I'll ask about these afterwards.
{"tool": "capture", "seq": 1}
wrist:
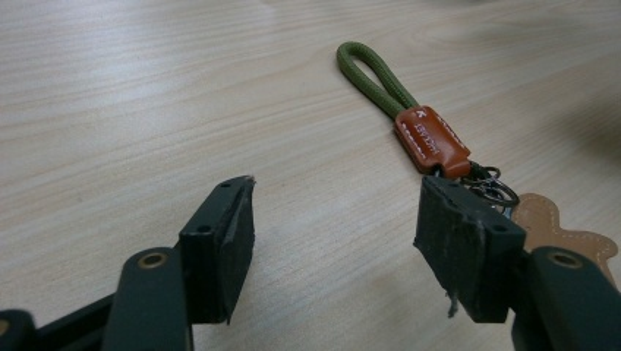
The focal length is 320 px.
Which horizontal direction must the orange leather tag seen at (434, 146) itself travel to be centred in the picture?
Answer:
left
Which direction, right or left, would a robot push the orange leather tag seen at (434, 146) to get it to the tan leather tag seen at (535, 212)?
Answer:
right
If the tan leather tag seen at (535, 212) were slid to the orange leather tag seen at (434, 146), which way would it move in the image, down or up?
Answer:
up
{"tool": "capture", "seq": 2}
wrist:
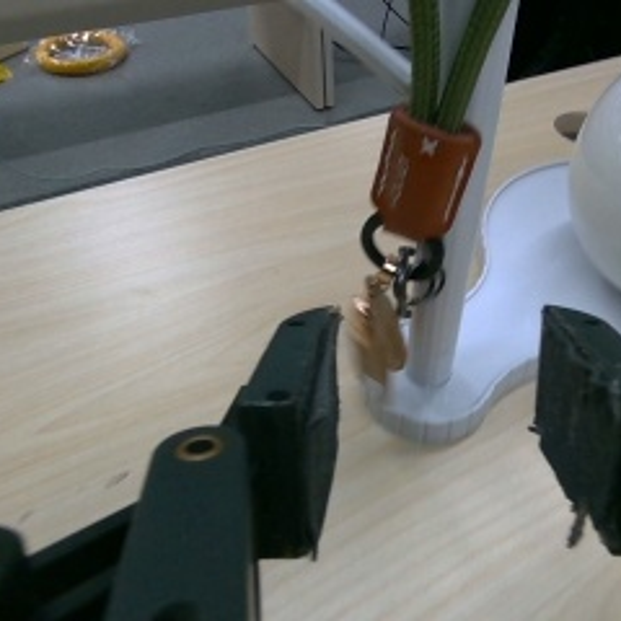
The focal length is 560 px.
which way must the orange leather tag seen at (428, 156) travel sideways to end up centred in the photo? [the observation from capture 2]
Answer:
left
